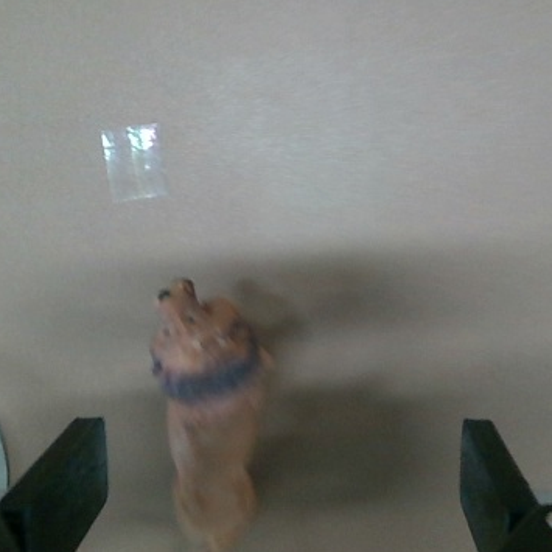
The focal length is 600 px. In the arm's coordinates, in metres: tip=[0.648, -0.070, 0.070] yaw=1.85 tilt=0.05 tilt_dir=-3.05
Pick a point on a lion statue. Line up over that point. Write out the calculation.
Lion statue: at (207, 434)
Going straight down, the gripper lands at: (296, 350)
Gap right in the picture ~ -0.028 m
Gap up in the picture ~ -0.013 m
Picture right, in the arm's axes = (cos(yaw), sin(yaw)) = (cos(1.85), sin(1.85)) = (-0.276, 0.961)
Picture up, in the arm's axes = (-sin(yaw), cos(yaw)) = (-0.961, -0.276)
Move = gap right * picture right + gap up * picture up = -0.028 * (-0.276, 0.961) + (-0.013) * (-0.961, -0.276) = (0.020, -0.023) m
Target = tip + move = (0.648, -0.070) + (0.020, -0.023) = (0.668, -0.093) m
Distance to move = sqrt(0.020**2 + (-0.023)**2) = 0.030 m
Lined up before the move (within 0.02 m)? 0.030 >= 0.02, so no
